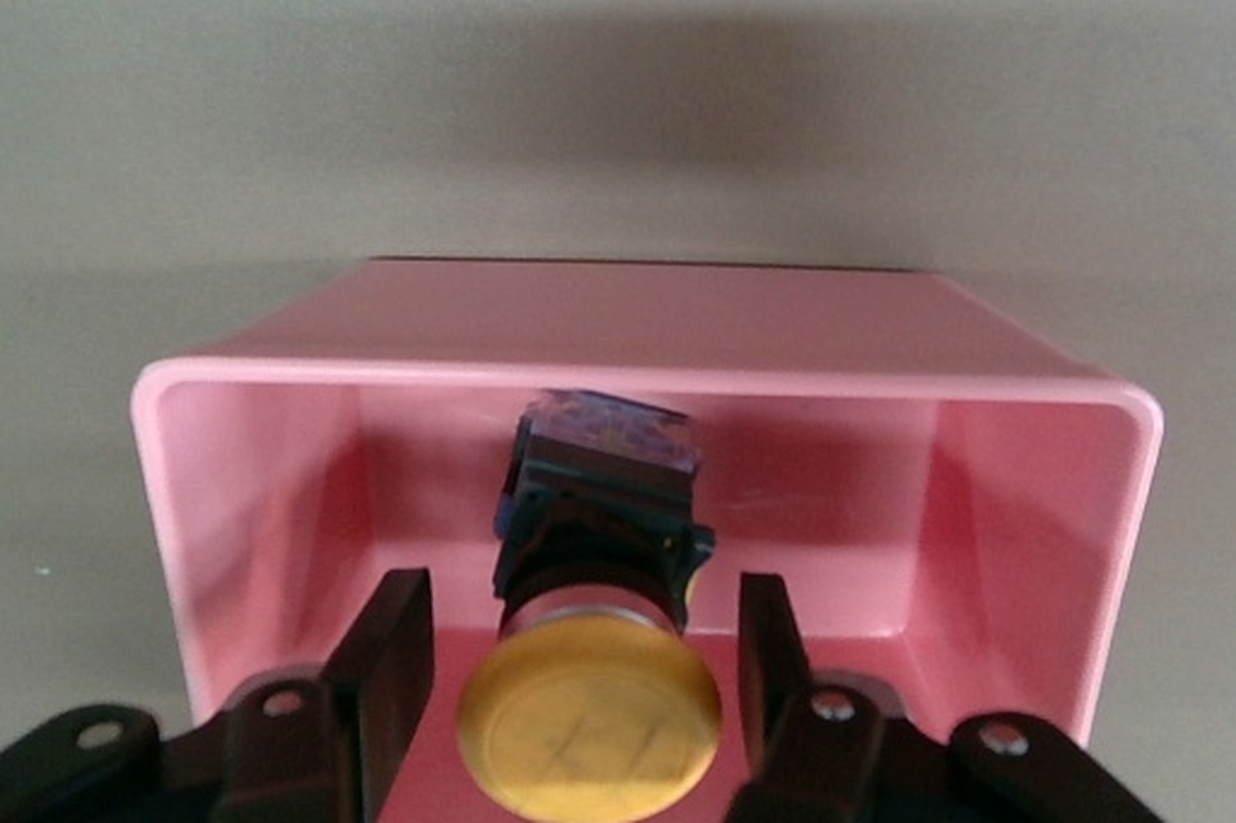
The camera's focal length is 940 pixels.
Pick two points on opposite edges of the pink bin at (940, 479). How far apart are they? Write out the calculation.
Real span ≈ 14.1 cm
Edges: (165, 559), (1128, 559)
Apparent span = 1128 − 165 = 963 px
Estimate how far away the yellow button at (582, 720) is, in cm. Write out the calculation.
Real span ≈ 3.7 cm
Edges: (459, 720), (718, 720)
Apparent span = 718 − 459 = 259 px
Distance from the camera = focal length × real span ÷ apparent span = 940 × 3.7 ÷ 259 = 13.4 cm
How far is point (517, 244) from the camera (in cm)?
19.6
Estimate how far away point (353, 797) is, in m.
0.12
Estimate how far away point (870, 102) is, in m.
0.19
